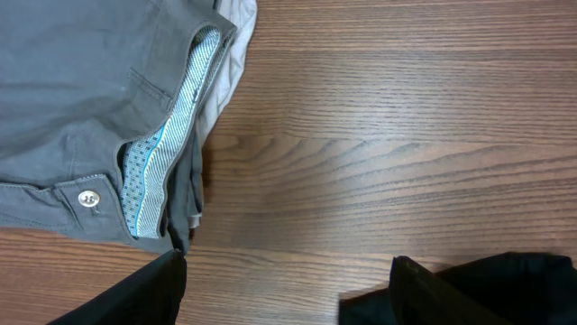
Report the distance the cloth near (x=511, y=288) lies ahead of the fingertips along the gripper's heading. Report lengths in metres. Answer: About 0.137 metres, forward only.
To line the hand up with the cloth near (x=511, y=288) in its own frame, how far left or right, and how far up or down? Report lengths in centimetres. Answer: The alignment correction needed for the cloth near (x=511, y=288) in the end effector's frame is 22.5 centimetres to the right and 17.1 centimetres down.
